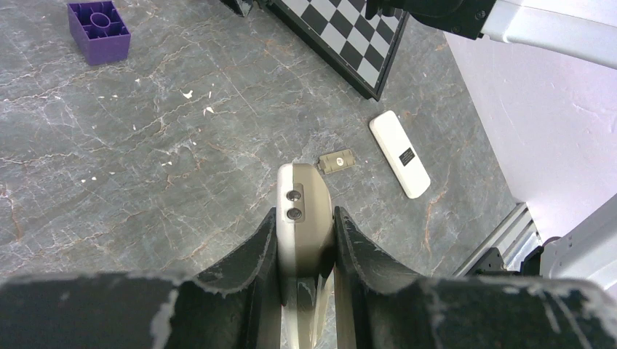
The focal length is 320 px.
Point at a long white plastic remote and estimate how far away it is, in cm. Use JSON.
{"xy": [386, 129], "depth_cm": 46.2}
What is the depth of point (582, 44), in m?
0.208
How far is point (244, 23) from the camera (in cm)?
38.1
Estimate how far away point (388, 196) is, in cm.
45.3
